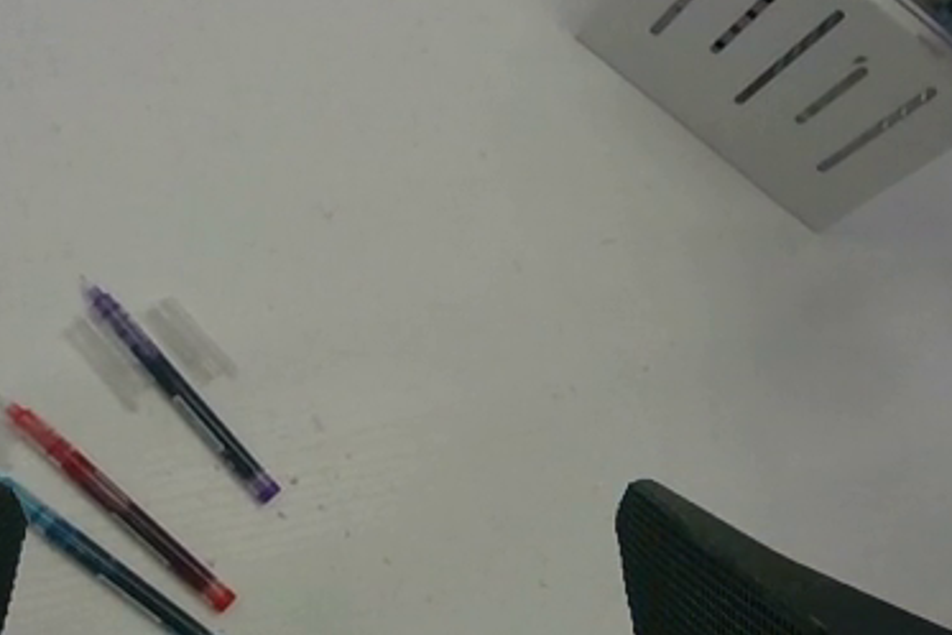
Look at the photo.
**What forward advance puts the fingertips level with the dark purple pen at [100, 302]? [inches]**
About 8.9 inches

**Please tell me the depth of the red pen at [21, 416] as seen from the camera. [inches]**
About 15.2 inches

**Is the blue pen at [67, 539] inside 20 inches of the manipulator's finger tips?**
Yes

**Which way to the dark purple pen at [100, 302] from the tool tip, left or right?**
Left

